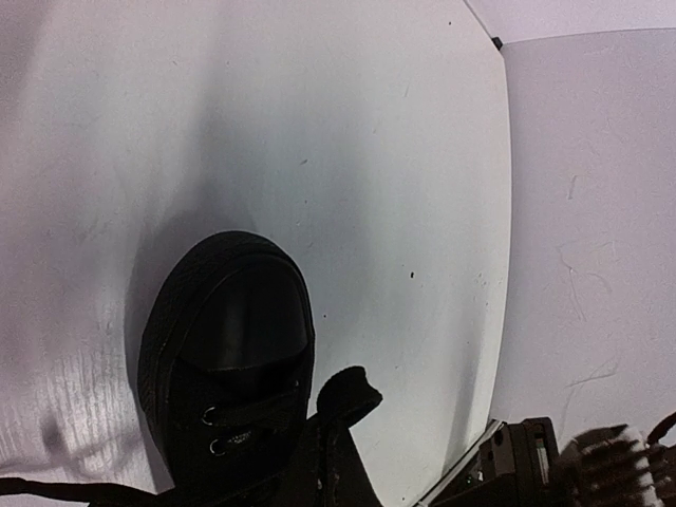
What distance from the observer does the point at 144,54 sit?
13.3 cm

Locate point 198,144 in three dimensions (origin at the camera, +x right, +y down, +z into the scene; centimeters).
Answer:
(-6.2, -4.9, 15.9)

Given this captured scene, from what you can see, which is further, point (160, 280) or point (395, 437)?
point (395, 437)

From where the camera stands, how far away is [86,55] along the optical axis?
4.46 inches

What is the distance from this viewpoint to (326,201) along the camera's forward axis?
0.745 feet

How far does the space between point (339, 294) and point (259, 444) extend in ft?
0.402

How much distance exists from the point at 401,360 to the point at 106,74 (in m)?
0.302

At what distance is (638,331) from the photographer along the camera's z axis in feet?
1.403

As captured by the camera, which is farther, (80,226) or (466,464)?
(466,464)

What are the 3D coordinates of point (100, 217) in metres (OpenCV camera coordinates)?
(-0.094, -0.012, 0.128)

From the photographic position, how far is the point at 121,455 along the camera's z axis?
131 millimetres

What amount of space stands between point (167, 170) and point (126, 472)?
147mm

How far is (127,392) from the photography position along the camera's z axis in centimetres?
13.6

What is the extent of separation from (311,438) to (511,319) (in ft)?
1.987

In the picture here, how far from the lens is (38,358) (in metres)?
0.107

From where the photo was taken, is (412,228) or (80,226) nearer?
(80,226)

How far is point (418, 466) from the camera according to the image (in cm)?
36.2

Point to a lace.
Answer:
(348, 393)
